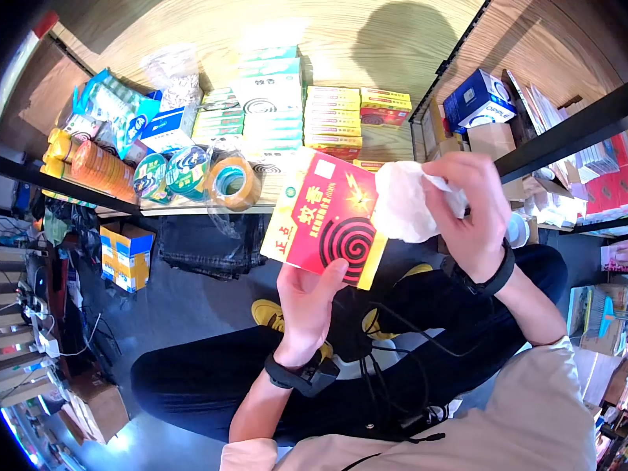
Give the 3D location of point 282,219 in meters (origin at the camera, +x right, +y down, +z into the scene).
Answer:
(-0.034, -0.018, 0.267)

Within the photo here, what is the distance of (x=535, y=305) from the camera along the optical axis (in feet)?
0.67

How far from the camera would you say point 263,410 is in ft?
0.92

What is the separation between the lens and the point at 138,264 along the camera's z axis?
0.69 m

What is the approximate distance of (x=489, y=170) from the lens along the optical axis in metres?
0.15

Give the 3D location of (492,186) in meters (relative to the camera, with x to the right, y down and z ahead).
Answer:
(0.144, -0.043, 0.155)

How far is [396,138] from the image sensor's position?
0.65 m

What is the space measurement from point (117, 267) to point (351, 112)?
930 mm

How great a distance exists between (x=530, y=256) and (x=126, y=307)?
4.168 feet

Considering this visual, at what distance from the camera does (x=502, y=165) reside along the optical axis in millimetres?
257

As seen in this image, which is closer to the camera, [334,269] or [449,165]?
[449,165]

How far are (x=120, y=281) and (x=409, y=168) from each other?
979 millimetres

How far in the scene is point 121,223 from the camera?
77.0 cm

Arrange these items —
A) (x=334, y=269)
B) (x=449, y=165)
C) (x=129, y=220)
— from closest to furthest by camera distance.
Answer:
(x=449, y=165) < (x=334, y=269) < (x=129, y=220)

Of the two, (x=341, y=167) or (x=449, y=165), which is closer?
(x=449, y=165)

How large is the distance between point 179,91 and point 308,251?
514mm

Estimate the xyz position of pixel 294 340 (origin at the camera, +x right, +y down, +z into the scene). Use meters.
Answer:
(-0.024, 0.123, 0.266)

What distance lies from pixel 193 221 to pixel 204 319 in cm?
33.8

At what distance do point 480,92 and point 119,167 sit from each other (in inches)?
40.10

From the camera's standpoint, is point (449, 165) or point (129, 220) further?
point (129, 220)

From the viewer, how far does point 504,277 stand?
214 mm

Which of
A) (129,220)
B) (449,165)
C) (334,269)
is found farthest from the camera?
(129,220)

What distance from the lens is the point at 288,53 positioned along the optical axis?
0.39 m
